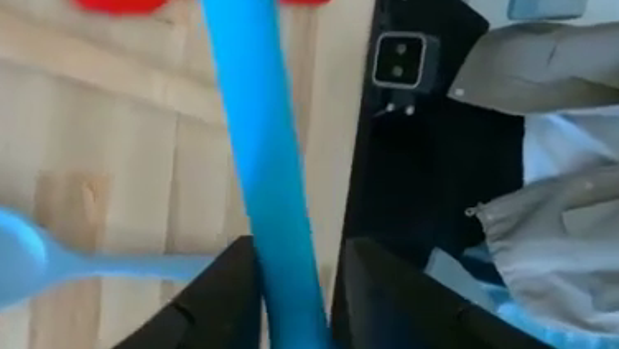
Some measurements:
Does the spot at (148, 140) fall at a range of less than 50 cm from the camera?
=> Yes.
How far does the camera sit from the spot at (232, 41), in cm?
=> Somewhere near 9.5 cm.
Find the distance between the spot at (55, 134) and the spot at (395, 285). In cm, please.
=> My estimate is 25.3 cm.
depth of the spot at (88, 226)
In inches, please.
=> It's 12.1 in away.
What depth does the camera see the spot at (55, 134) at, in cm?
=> About 28.2 cm from the camera.
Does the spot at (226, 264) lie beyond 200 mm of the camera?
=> No.
